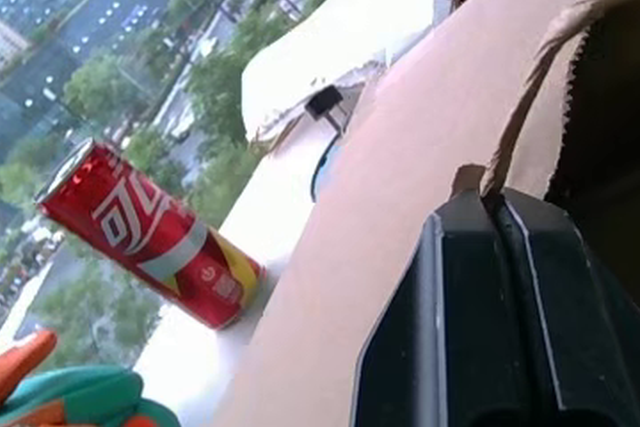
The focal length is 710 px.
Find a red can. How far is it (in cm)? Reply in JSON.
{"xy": [100, 196], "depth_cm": 43.7}
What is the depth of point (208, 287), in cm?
47.2
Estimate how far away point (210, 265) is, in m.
0.473
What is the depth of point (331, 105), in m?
0.584
